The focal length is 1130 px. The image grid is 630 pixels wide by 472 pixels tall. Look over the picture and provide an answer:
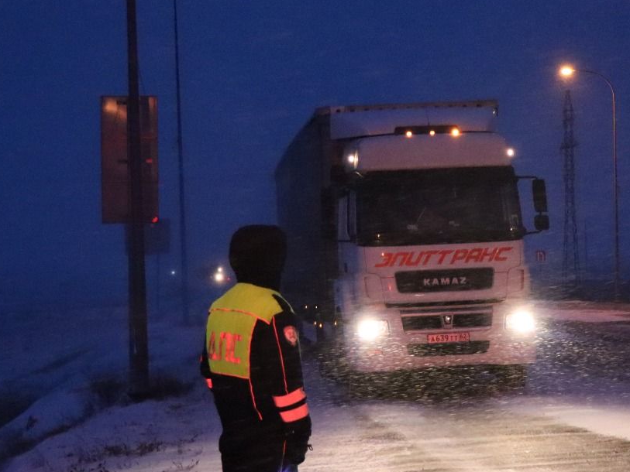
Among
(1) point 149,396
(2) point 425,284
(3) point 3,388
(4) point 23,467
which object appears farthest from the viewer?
(3) point 3,388

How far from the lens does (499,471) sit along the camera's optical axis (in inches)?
378

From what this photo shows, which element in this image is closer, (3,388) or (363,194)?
(363,194)

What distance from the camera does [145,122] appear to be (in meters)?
20.2

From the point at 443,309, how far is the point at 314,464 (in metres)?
5.38

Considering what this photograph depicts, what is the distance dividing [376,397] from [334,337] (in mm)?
1069

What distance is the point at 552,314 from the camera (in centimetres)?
3912

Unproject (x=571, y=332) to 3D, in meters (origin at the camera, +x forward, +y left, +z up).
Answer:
(29.60, -6.73, -2.53)

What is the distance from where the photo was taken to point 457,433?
1215 cm

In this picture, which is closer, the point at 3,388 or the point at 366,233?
the point at 366,233

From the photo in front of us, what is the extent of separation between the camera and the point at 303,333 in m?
21.9

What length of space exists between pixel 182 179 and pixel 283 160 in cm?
2493

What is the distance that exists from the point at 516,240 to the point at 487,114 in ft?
7.79

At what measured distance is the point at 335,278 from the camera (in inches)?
655

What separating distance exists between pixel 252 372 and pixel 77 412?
46.5 feet

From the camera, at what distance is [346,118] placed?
57.1ft

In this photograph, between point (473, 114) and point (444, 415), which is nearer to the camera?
point (444, 415)

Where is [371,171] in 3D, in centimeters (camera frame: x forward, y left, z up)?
(1562, -78, 89)

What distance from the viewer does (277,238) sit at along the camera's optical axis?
501 cm

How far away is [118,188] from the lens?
1993 centimetres

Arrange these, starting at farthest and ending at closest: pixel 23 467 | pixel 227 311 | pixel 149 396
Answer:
pixel 149 396, pixel 23 467, pixel 227 311

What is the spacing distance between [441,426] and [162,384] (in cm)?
822

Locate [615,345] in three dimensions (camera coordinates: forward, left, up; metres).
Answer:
(24.59, -6.56, -2.39)
